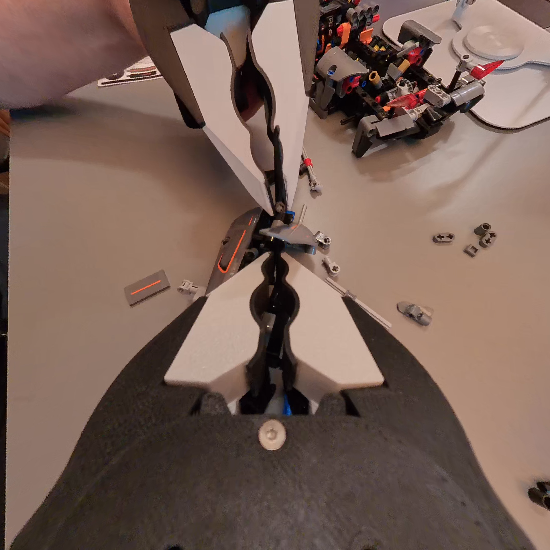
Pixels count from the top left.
What's the camera depth reading for the spot at pixel column 498, row 22?
A) 11.3 inches
B) 20.4 inches
=> A)
What distance separates the spot at pixel column 47, row 480 from the camera?
A) 1.9 inches
B) 3.2 inches
C) 9.3 inches
D) 5.5 inches
=> D)
From this vantage point, how far off is the spot at pixel column 347, row 260?
A) 3.6 inches
B) 7.3 inches
C) 0.9 inches
D) 1.8 inches
=> B)
